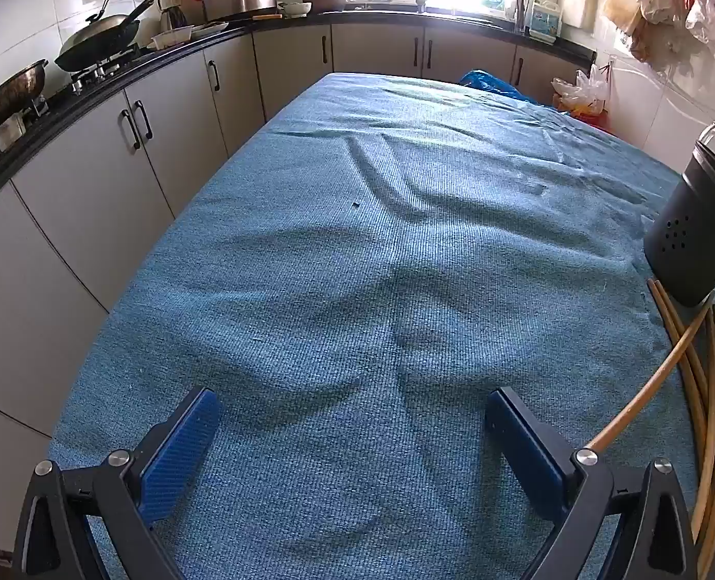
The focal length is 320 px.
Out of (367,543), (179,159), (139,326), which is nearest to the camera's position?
(367,543)

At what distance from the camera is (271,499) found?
0.284 feet

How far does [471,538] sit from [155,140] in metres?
1.037

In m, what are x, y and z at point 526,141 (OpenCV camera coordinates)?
(0.169, -0.149, 0.258)

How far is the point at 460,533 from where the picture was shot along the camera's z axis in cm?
7.9

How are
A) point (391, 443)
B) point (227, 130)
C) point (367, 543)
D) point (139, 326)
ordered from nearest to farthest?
point (367, 543), point (391, 443), point (139, 326), point (227, 130)

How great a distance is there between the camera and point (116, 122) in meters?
0.545

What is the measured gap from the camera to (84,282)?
569 mm

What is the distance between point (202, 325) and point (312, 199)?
0.098m

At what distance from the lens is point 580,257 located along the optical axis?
0.158 m

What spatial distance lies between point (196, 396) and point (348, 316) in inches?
2.71

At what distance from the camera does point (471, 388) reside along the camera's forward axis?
0.368 ft

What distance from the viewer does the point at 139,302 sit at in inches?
5.21

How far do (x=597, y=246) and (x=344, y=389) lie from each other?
0.613ft

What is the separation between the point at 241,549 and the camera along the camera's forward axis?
0.241ft

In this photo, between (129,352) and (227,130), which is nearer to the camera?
(129,352)

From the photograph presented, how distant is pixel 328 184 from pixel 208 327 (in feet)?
0.377

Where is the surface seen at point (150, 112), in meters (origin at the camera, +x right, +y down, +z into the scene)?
(-0.588, -0.512, 0.654)

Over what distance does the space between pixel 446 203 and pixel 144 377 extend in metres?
0.185

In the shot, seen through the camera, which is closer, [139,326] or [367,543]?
[367,543]

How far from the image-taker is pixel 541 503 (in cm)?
6.1

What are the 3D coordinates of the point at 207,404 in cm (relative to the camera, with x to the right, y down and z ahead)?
(-5.2, 4.0, 9.6)
